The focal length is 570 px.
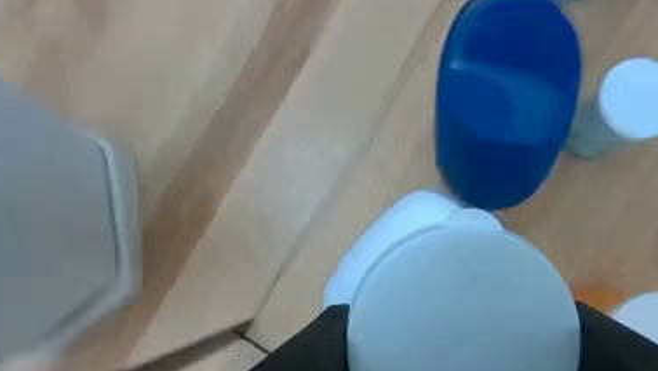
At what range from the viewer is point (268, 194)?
0.981 ft

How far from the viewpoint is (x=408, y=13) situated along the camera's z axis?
0.296m

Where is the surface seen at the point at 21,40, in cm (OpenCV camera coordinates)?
(-16.3, -7.6, 33.1)

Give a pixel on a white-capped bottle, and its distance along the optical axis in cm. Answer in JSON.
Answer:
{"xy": [463, 338], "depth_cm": 9.0}

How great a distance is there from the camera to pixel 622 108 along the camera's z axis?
17.4cm

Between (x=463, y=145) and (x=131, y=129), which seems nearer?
(x=463, y=145)

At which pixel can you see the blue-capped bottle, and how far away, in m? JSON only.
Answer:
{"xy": [507, 110], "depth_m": 0.153}

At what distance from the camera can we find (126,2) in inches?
12.71

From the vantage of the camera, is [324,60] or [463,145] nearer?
[463,145]

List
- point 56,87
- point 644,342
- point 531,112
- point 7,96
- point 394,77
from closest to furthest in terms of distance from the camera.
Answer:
point 644,342 < point 531,112 < point 7,96 < point 394,77 < point 56,87

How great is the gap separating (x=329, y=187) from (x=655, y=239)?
156mm

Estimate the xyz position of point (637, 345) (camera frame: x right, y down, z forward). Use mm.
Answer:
(46, 24, 78)

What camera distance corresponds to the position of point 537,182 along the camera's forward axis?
0.164 metres

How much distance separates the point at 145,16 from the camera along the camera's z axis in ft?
1.051

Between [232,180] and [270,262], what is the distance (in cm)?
4.7

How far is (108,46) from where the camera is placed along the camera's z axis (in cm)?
32.2

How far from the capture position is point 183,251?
0.304 meters

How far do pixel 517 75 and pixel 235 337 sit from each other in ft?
0.522

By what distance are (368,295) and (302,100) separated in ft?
0.717
